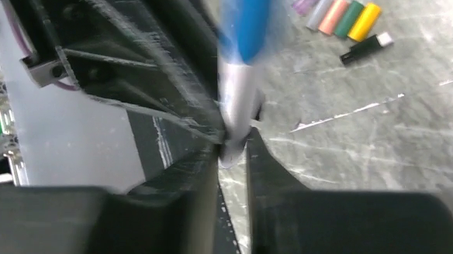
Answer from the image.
Where should a text box go to avoid covering the pink cap at 333,16, right or left?
(A) left
(B) right
(A)
Relative to the yellow cap at 371,12, is a rightward gripper move in the camera view a move toward or away from it?
(A) toward
(B) away from
(A)
